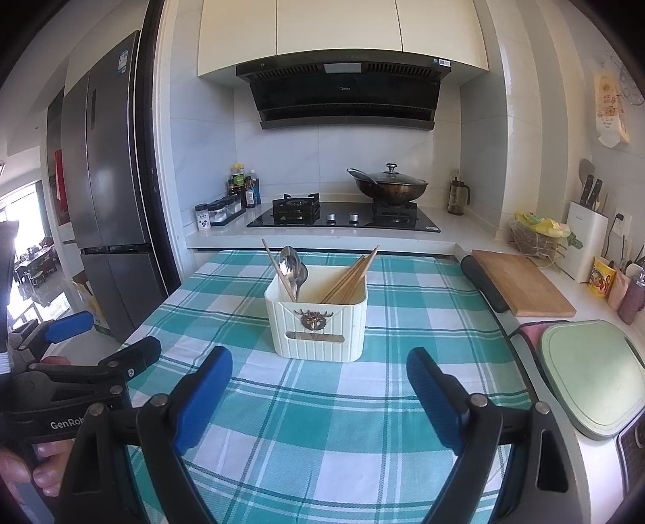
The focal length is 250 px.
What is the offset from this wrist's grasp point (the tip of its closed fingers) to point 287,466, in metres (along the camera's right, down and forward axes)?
(-0.041, 0.204, 0.119)

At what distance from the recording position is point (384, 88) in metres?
0.840

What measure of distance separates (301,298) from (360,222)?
55.2 centimetres

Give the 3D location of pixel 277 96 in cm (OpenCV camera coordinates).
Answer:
(-19.2, -85.8, 92.3)

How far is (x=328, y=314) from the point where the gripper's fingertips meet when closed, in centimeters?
23.5

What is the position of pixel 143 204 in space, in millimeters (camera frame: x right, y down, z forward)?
(-694, -297, 771)

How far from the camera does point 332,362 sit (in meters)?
0.416

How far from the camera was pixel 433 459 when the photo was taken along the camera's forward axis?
0.237 m

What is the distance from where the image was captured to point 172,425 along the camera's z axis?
65mm

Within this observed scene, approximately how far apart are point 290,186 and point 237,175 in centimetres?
30.0

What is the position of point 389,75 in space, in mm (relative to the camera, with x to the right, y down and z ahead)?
(312, -890, 778)

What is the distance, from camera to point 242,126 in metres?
1.157

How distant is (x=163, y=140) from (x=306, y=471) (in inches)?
39.79

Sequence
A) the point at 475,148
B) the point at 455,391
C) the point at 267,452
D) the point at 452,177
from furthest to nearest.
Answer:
the point at 452,177, the point at 475,148, the point at 267,452, the point at 455,391

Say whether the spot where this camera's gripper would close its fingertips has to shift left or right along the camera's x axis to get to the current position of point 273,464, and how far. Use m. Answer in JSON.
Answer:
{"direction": "left", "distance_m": 0.058}

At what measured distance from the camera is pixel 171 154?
2.370 feet

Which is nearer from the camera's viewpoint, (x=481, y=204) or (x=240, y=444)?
(x=240, y=444)

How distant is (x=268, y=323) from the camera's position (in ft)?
1.690

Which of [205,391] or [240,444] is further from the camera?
[240,444]

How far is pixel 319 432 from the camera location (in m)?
0.297

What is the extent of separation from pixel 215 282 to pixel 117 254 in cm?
76.3

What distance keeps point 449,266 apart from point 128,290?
1466 mm

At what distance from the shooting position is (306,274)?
0.467 metres

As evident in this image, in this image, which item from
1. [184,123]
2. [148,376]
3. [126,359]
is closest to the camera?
[126,359]

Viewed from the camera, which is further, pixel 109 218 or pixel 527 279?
pixel 109 218

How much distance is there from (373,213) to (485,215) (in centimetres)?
50.8

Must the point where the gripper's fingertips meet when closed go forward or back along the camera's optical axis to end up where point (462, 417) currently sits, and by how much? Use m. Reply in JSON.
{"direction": "back", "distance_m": 0.062}
